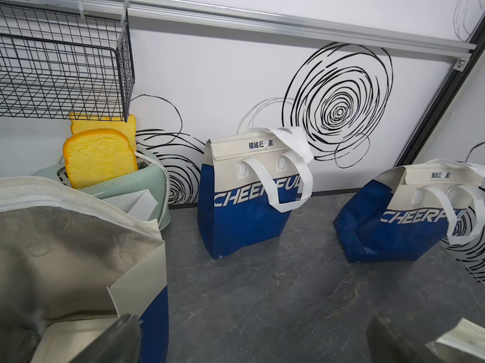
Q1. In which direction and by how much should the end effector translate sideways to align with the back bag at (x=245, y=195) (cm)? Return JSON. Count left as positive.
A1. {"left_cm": 1.1}

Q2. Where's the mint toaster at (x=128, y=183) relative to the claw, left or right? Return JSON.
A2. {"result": "left"}

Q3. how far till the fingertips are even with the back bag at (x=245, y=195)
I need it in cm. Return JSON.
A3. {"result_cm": 33.9}

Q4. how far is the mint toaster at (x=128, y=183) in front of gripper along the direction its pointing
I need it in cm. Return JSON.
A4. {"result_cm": 33.6}

